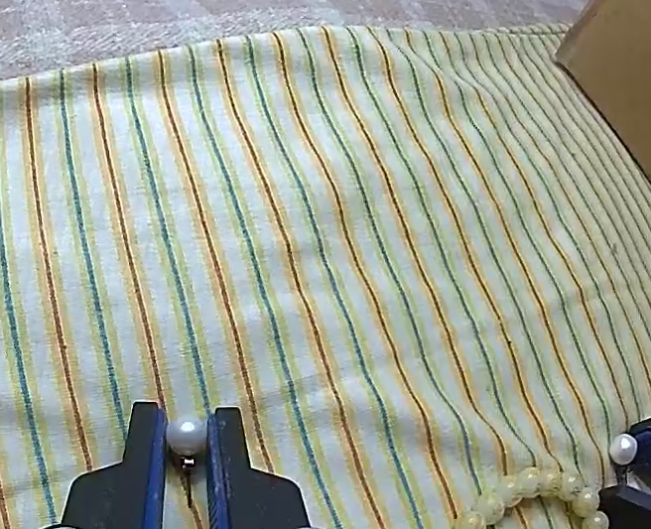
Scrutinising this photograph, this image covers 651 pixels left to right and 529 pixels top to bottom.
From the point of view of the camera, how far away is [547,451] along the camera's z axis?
0.151m

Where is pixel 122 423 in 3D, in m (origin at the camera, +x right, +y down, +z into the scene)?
(-0.039, 0.032, 0.113)

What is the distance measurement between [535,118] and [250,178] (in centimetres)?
12.6

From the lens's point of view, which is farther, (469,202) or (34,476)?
(469,202)

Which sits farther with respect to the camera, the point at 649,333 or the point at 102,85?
the point at 649,333

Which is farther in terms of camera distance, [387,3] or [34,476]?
[387,3]

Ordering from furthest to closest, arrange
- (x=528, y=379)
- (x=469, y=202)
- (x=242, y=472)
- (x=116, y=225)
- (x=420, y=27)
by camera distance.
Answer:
(x=420, y=27)
(x=469, y=202)
(x=528, y=379)
(x=116, y=225)
(x=242, y=472)

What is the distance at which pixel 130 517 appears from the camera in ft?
0.264

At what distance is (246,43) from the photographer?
17.3 centimetres

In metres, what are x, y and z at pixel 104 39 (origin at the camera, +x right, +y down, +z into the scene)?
(-0.062, -0.067, 0.162)

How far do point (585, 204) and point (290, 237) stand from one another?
11.9 centimetres

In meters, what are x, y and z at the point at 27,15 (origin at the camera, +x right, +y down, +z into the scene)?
(-0.086, -0.077, 0.157)

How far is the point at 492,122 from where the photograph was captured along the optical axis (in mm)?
206

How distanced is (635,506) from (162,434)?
0.123 meters

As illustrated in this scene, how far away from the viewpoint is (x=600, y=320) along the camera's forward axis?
181mm

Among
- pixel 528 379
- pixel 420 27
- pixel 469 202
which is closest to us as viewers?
pixel 528 379

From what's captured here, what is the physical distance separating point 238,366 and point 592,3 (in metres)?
0.214

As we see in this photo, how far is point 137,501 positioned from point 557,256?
14.9cm

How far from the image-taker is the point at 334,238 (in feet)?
0.510

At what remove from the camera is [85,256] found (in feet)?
0.415

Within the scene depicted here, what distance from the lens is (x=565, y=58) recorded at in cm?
25.1

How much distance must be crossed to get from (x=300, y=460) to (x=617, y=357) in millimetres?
112

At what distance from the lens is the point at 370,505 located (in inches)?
4.93
